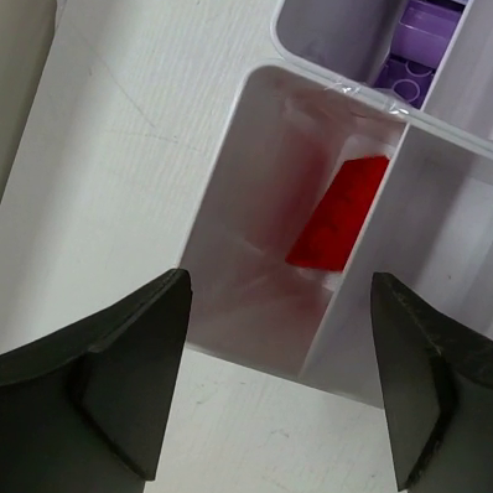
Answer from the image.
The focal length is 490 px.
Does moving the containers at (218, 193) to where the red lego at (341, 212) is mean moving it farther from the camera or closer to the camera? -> farther
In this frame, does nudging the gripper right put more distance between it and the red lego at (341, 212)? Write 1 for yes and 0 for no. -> 0
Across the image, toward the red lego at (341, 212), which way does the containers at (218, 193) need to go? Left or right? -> right
